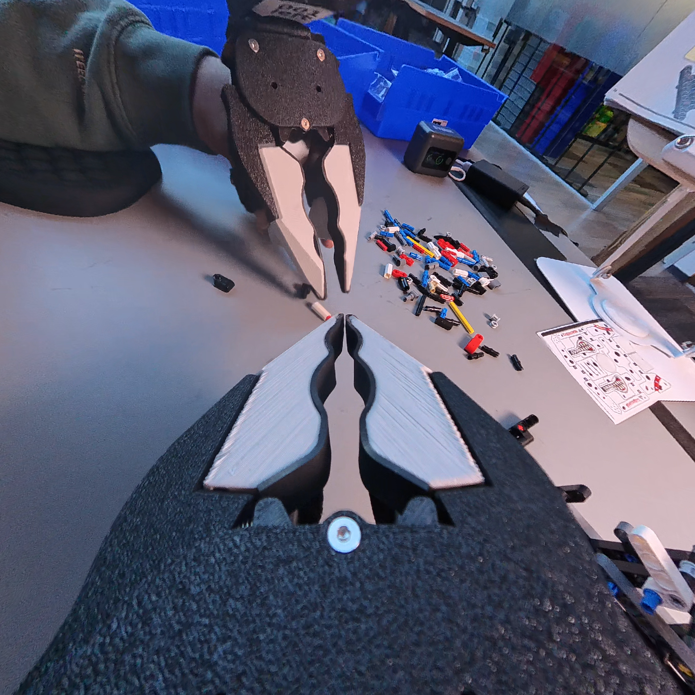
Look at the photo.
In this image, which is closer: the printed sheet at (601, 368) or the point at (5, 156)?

The point at (5, 156) is closest.

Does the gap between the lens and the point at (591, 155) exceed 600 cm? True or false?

False.

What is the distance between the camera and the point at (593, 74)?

340.7 cm from the camera.

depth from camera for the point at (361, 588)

About 4.5 cm from the camera.

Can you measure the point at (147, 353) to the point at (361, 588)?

Straight line: 18.9 cm.

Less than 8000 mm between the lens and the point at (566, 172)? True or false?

True.

